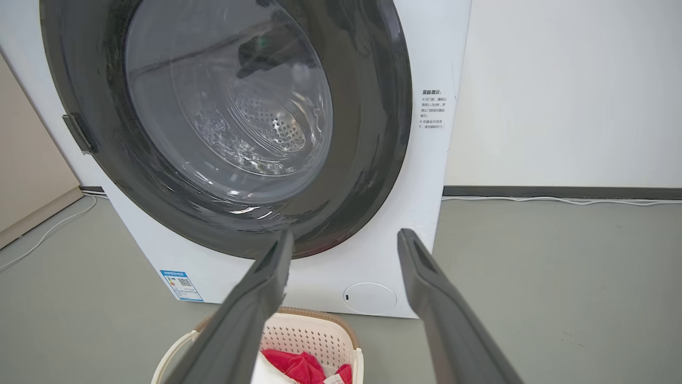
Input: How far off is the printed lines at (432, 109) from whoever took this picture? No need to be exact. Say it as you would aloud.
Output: Three hundred thirty-five millimetres.
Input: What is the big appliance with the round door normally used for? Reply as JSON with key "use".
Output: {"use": "washing clothes"}
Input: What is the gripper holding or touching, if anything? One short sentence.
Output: The gripper's fingers are open and not holding anything.
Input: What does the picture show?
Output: A gripper's two open fingers face a white front-loading washing machine, with a basket holding red and white fabric on the grey floor in front of it.
